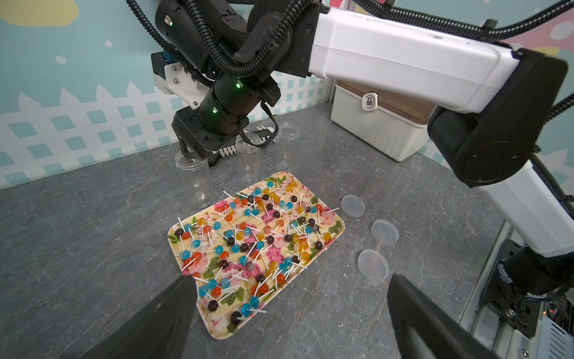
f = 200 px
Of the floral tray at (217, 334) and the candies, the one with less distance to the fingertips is the floral tray.
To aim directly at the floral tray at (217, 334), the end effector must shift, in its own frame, down.
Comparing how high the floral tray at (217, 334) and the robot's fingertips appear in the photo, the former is lower.
